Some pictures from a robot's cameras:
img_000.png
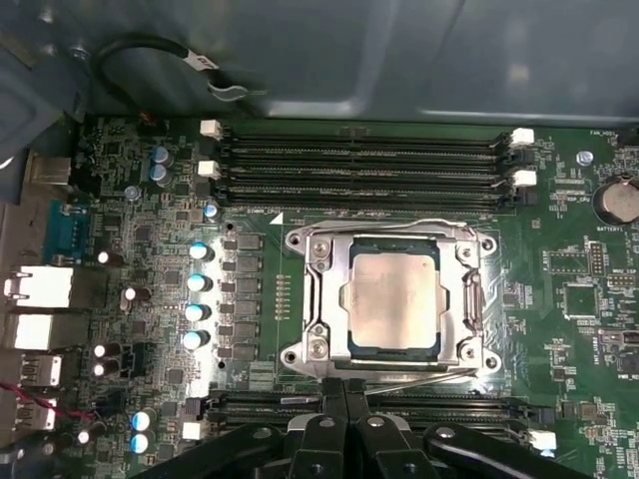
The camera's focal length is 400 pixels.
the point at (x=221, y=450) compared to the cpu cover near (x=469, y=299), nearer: The point at (x=221, y=450).
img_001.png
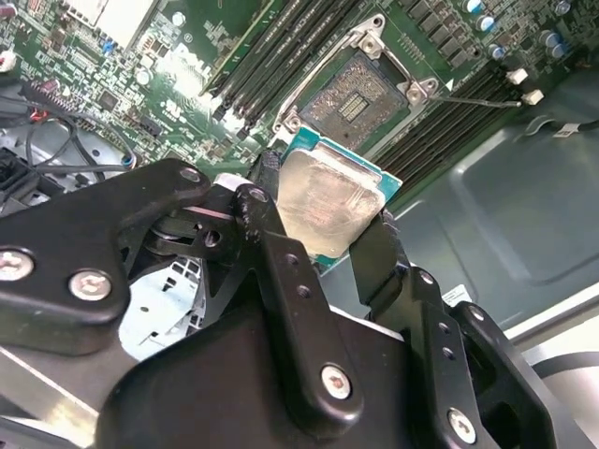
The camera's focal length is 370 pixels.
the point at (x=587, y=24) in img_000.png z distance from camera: 133 mm.
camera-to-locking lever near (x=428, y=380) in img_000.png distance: 182 mm.
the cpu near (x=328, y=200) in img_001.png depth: 143 mm.
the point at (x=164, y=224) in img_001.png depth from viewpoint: 98 mm.
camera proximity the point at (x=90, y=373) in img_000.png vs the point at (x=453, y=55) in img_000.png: The point at (x=453, y=55) in img_000.png.
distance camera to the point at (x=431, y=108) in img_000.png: 192 mm.
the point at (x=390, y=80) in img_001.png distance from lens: 248 mm.
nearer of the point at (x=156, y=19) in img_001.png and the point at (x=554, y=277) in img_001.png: The point at (x=554, y=277) in img_001.png.
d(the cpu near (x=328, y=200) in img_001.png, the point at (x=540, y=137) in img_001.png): 185 mm.
